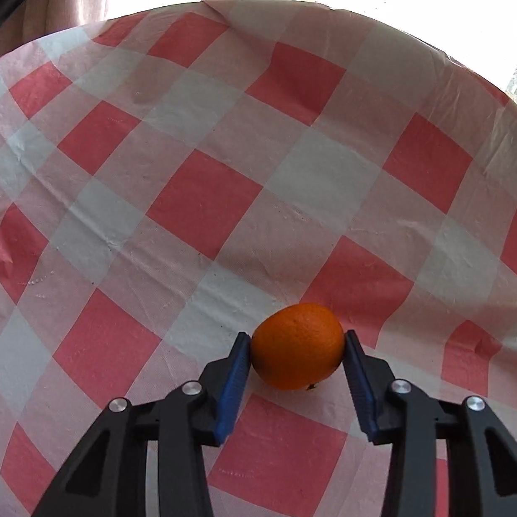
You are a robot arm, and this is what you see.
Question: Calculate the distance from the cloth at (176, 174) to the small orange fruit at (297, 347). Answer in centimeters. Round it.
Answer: 13 cm

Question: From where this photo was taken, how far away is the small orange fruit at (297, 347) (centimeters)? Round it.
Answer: 10 cm

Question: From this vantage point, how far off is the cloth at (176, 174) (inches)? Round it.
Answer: 6 in

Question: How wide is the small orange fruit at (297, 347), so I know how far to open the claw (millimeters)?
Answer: 42 mm

